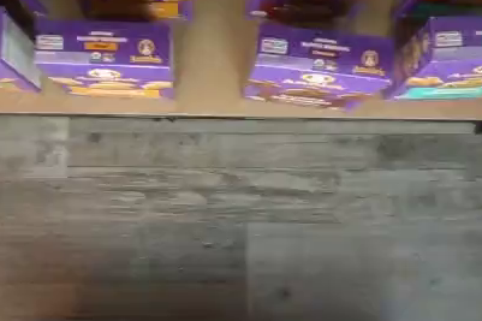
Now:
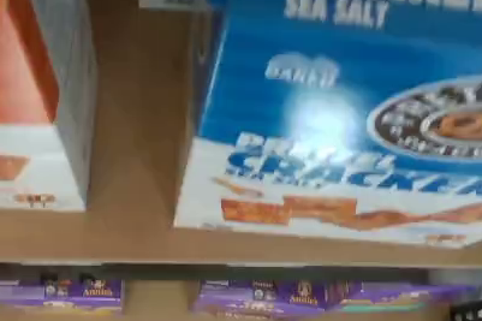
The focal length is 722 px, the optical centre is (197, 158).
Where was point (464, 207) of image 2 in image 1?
out of view
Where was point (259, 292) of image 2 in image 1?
[319, 62]
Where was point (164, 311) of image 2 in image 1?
[215, 97]
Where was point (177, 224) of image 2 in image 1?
out of view
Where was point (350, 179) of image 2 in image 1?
out of view
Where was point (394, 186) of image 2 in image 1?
out of view
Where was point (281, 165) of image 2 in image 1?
out of view
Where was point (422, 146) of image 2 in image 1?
out of view
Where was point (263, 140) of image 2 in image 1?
out of view
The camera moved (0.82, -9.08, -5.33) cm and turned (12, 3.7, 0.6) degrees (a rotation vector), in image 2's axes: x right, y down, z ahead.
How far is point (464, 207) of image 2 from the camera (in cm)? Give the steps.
Match in image 1: out of view, so can't triangulate
Depth ≈ 26.5 cm
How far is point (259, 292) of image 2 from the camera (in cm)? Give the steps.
Match in image 1: (319, 62)
Lens distortion: small
Corrected for the turn = (319, 62) rotated by (-12, -3.7, -0.6) degrees = (271, 213)
Shift in y = 213 − 292 = -79 px
Pixels from centre = 213 − 158 = 55 px
Depth = (focal length × move down − pixels from centre × move ahead) ÷ shift = (722 × (-9.08) − 55 × (-5.33)) ÷ (-79) = (-6555.76 − (-293.15)) ÷ (-79) = -6262.61 ÷ (-79) = 79.3 cm
